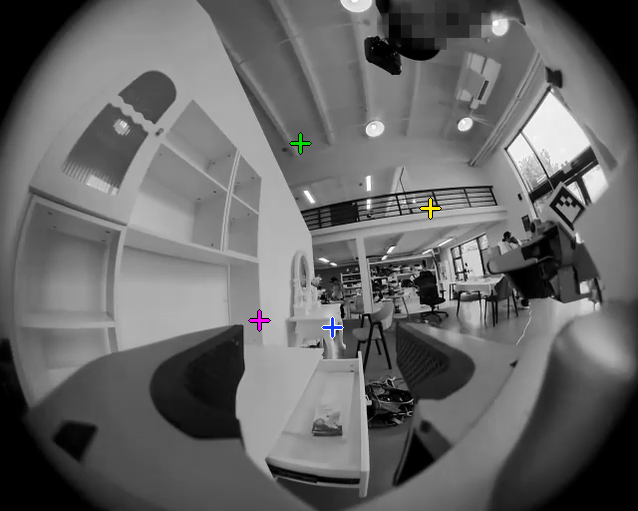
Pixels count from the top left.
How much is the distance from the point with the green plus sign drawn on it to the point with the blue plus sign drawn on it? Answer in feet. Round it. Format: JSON {"result_ft": 19}
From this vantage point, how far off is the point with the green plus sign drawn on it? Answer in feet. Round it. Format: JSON {"result_ft": 15}
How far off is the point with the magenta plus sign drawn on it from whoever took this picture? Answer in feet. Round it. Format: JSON {"result_ft": 3}
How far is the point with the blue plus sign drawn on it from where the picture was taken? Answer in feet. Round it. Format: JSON {"result_ft": 5}
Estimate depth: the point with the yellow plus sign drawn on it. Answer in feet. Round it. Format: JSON {"result_ft": 13}
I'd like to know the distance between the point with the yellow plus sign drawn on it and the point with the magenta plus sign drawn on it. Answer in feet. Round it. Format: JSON {"result_ft": 18}
